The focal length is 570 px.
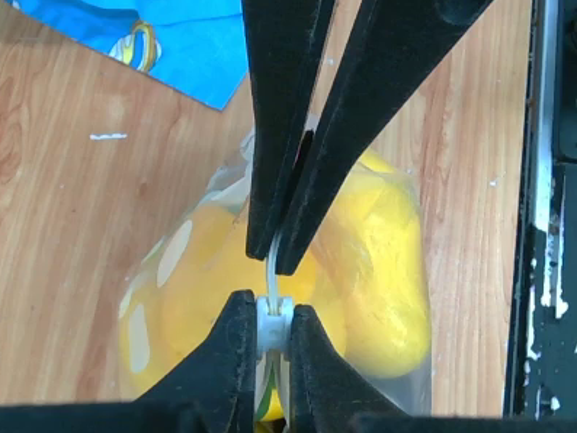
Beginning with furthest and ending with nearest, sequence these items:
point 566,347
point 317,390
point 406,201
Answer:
point 566,347 → point 406,201 → point 317,390

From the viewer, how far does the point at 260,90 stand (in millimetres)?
105

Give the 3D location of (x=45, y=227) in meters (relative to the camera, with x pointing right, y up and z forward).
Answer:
(-0.167, -0.008, 0.386)

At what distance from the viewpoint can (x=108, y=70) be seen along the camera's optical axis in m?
0.420

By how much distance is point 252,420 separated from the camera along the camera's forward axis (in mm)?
71

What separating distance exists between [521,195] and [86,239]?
11.98 inches

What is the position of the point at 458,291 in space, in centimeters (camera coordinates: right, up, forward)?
(11.4, -5.0, 38.2)

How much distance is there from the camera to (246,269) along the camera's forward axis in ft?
0.682

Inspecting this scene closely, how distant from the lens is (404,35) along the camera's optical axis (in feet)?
0.300

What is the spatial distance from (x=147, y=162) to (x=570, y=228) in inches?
11.78

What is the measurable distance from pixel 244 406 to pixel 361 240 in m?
0.160

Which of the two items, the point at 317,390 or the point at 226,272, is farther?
the point at 226,272

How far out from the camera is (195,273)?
215 mm

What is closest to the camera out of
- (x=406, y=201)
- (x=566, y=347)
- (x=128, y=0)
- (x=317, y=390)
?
(x=317, y=390)

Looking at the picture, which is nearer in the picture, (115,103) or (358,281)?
(358,281)

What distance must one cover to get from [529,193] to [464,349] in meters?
0.121

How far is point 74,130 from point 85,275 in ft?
0.350

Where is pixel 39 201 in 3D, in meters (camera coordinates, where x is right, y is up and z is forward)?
(-0.173, 0.011, 0.391)

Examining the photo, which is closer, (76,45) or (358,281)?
(358,281)

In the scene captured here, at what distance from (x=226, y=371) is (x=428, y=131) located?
350mm

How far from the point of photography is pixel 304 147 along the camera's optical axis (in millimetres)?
119

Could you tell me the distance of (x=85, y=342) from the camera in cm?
36.5

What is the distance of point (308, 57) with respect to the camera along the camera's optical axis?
9.9 centimetres
